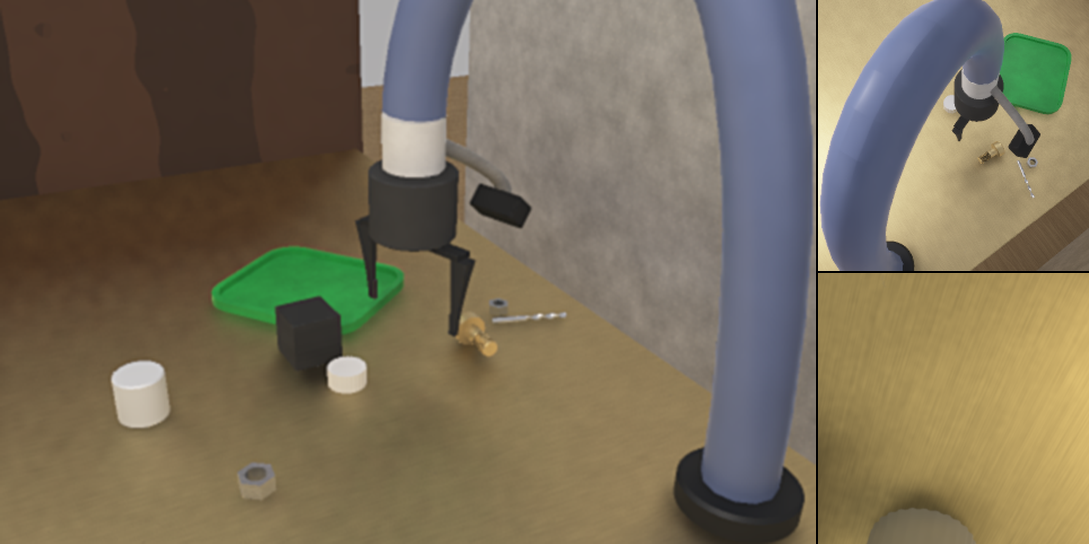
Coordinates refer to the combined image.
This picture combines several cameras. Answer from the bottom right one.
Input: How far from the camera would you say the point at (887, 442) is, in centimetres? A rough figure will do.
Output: 17cm
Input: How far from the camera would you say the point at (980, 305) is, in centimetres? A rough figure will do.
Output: 14cm
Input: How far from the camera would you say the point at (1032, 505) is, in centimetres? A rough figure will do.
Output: 18cm
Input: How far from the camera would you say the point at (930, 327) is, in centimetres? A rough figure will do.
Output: 15cm
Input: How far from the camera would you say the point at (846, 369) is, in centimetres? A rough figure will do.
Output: 16cm
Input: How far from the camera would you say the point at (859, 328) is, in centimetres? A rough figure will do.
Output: 15cm
